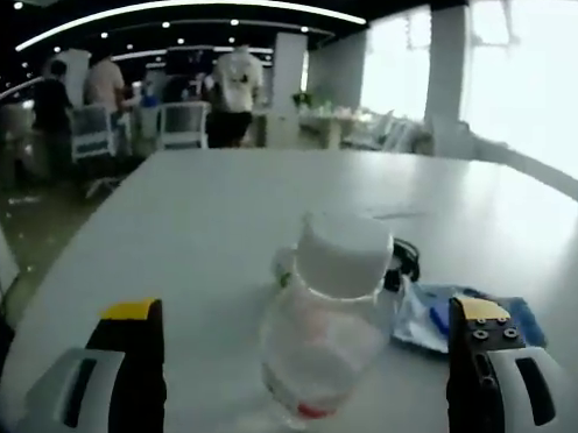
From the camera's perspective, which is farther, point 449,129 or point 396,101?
point 396,101

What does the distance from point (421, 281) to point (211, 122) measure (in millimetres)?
2509

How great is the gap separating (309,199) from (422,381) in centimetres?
42.0

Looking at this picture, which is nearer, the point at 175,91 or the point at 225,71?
the point at 225,71

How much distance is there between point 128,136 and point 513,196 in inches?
154.50

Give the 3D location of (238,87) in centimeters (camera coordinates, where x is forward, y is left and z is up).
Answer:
(224.9, 53.5, 130.0)

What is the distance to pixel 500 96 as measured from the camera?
157.4 cm

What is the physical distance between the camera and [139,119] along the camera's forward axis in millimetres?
2836

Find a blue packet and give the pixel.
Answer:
(444, 318)

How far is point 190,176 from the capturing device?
62.1 cm

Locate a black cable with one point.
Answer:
(403, 260)

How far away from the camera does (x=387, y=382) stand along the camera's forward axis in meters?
0.17

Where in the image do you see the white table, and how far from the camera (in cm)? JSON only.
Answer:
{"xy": [199, 227], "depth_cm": 39.6}

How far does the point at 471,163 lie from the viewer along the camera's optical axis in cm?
119.2

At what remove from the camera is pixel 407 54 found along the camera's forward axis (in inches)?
108.73

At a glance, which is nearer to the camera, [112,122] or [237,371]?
[237,371]

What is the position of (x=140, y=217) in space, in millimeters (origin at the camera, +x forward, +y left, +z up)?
(406, 280, -6)

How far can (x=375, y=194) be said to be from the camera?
0.59 meters

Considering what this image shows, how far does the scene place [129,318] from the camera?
0.264 ft

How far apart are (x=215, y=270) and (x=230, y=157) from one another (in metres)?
0.58
